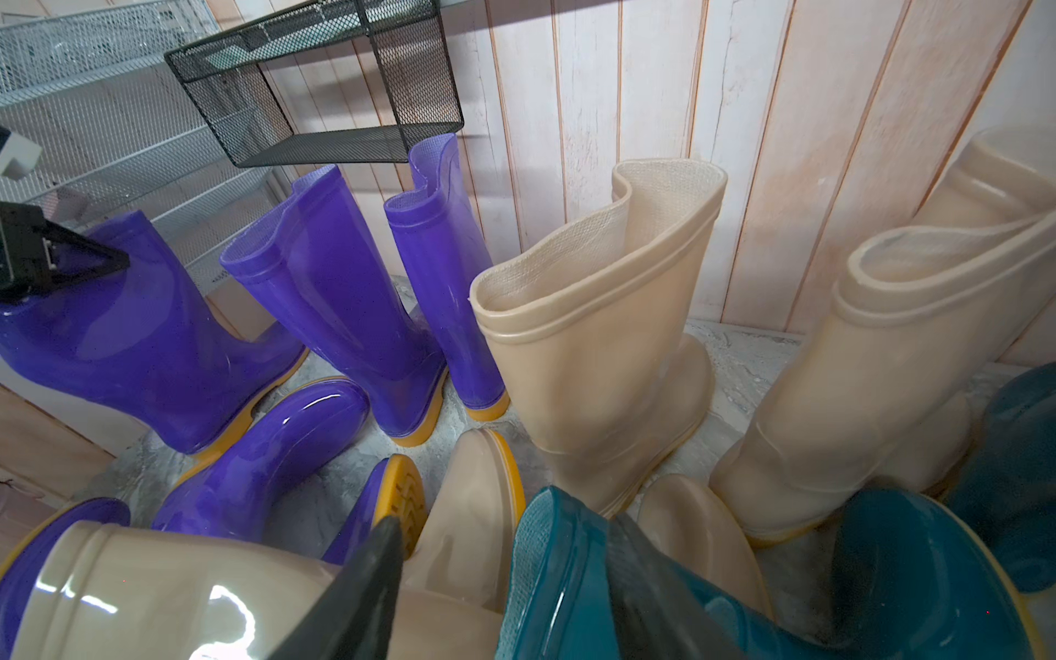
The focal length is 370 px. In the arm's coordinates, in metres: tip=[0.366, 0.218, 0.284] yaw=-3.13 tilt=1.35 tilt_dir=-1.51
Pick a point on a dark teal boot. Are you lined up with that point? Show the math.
Dark teal boot: at (572, 605)
Where the gripper would land, going straight down: (554, 633)
Gap right in the image ≈ 0.008 m
Gap up in the image ≈ 0.008 m
Image right, in the arm's axes = (cos(yaw), sin(yaw)) = (cos(-3.13), sin(-3.13)) = (-1.000, -0.012)
Image up, in the arm's axes = (-sin(yaw), cos(yaw)) = (0.012, -1.000)
Move = gap right × image right + gap up × image up = 0.008 × (-1.000, -0.012) + 0.008 × (0.012, -1.000) = (-0.008, -0.008) m
Goal = tip + move = (0.366, 0.218) + (-0.008, -0.008) = (0.358, 0.210) m
Length of the move = √((-0.008)² + (-0.008)²) = 0.011 m
Lined up (within 0.02 m)? 0.011 < 0.02, so yes
